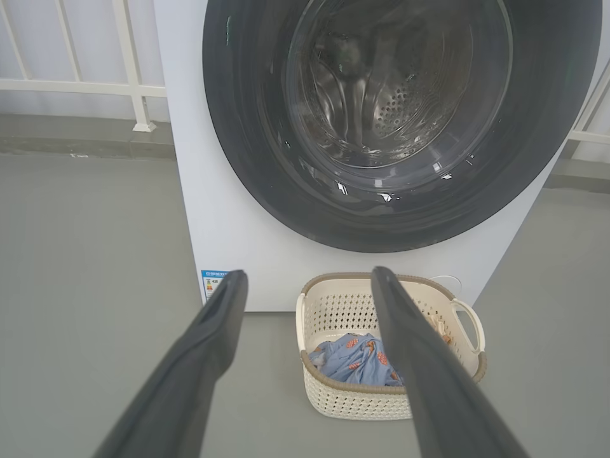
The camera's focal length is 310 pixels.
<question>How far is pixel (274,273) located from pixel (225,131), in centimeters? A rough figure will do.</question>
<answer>About 27 cm, straight-line.</answer>
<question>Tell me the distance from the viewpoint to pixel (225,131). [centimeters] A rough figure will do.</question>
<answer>Roughly 38 cm from the viewpoint.</answer>
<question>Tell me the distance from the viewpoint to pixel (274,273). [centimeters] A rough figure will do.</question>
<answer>Estimated at 56 cm.</answer>
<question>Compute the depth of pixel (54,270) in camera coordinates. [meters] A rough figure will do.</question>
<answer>It's roughly 0.68 m from the lens.</answer>
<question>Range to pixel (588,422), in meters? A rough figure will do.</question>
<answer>Around 0.50 m.</answer>
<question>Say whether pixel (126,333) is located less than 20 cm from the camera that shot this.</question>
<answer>no</answer>
